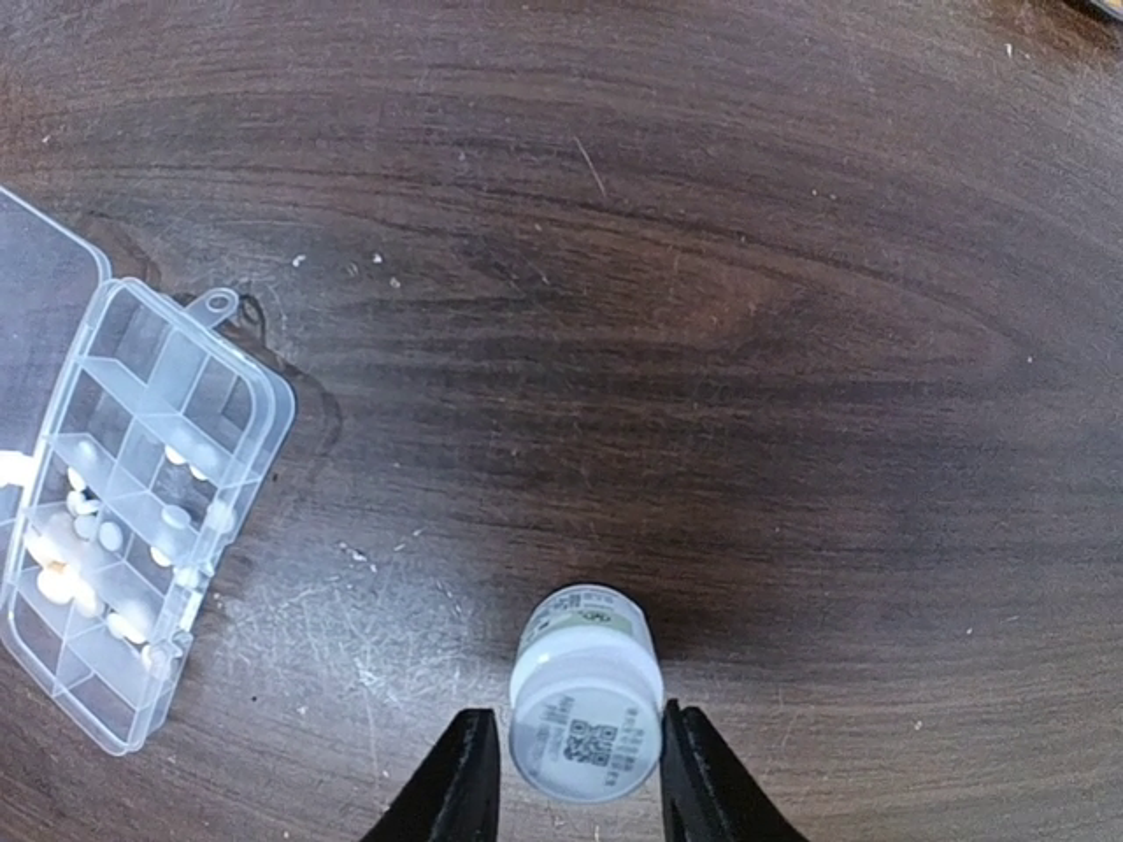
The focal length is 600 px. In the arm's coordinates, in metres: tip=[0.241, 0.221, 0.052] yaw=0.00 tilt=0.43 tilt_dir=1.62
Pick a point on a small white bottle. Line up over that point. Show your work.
Small white bottle: at (588, 693)
Spot straight below the gripper: (579, 734)
Error right in the picture ≈ 0.002 m
Error up in the picture ≈ 0.010 m
Picture right, in the arm's axes = (cos(yaw), sin(yaw)) = (cos(0.00), sin(0.00)) = (1.000, 0.000)
Picture up, in the arm's axes = (-sin(yaw), cos(yaw)) = (0.000, 1.000)
Move = error right × picture right + error up × picture up = 0.002 × (1.000, 0.000) + 0.010 × (0.000, 1.000) = (0.002, 0.010) m
Goal = tip + move = (0.241, 0.221) + (0.002, 0.010) = (0.243, 0.231) m
Length of the move = √(0.002² + 0.010²) = 0.010 m
Lined up to begin with (within 0.02 m)? 0.010 < 0.02, so yes
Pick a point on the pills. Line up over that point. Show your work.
Pills: at (114, 535)
Spot straight below the gripper: (579, 734)
Error right in the picture ≈ -0.130 m
Error up in the picture ≈ 0.024 m
Picture right, in the arm's axes = (cos(yaw), sin(yaw)) = (cos(0.00), sin(0.00)) = (1.000, 0.000)
Picture up, in the arm's axes = (-sin(yaw), cos(yaw)) = (0.000, 1.000)
Move = error right × picture right + error up × picture up = -0.130 × (1.000, 0.000) + 0.024 × (0.000, 1.000) = (-0.130, 0.024) m
Goal = tip + move = (0.241, 0.221) + (-0.130, 0.024) = (0.111, 0.245) m
Length of the move = √((-0.130)² + 0.024²) = 0.132 m
Lined up to begin with (within 0.02 m)? 0.132 ≥ 0.02, so no
